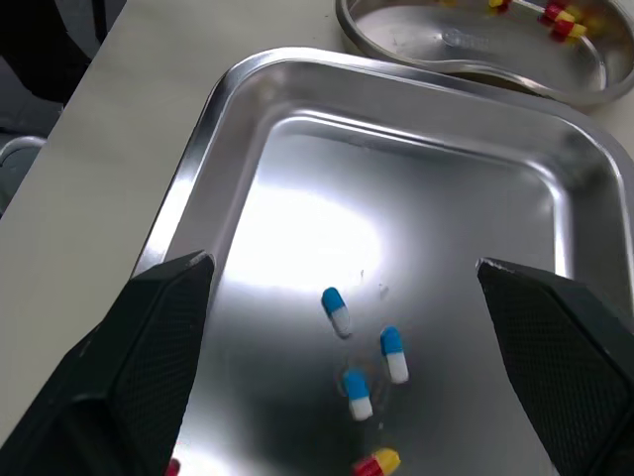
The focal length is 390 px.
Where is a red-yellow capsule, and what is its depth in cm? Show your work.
Position in the image: (375, 462)
Opposite edges: (359, 461), (400, 461)
Apparent span = 400 - 359 = 41 px
Physical span ≈ 1.6 cm
Depth = focal length · physical span / apparent span = 390 · 1.6 / 41 = 15.2 cm
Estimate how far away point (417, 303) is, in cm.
17.7
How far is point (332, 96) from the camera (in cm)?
20.6
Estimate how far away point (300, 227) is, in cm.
18.8
